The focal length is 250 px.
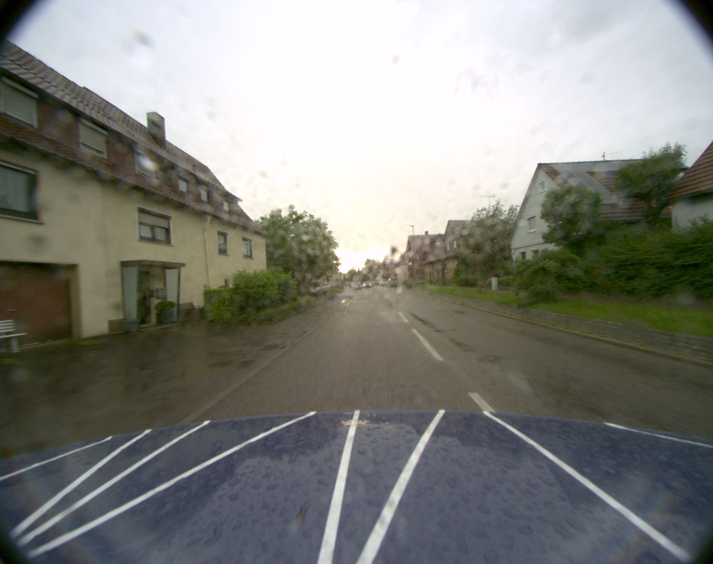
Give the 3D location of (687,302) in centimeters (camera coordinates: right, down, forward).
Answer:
(1027, 56, 781)

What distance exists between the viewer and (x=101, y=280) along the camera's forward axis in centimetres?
793

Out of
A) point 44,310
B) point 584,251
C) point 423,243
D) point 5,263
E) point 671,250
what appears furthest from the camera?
point 423,243

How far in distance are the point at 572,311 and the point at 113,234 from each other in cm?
1525

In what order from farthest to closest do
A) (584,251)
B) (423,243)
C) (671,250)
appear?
(423,243)
(584,251)
(671,250)

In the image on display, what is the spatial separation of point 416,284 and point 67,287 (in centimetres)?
3021

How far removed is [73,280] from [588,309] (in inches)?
613

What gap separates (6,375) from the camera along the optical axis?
4975mm

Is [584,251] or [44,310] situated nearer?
[44,310]

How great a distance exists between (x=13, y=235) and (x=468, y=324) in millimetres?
12873

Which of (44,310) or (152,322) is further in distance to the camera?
(152,322)

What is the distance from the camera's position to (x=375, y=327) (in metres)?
9.18

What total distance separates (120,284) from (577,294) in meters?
18.8

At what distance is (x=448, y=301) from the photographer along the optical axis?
15.7 metres

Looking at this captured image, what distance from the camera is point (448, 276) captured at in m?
33.1

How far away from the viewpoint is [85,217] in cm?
758

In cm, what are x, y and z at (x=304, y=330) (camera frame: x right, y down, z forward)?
(-190, 161, 887)

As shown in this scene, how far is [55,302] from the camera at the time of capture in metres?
7.04

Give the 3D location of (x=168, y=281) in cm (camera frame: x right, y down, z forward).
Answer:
(-754, -12, 999)

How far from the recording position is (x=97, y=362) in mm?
5807

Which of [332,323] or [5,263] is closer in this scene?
[5,263]

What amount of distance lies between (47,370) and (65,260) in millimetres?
3547

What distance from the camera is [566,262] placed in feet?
29.1
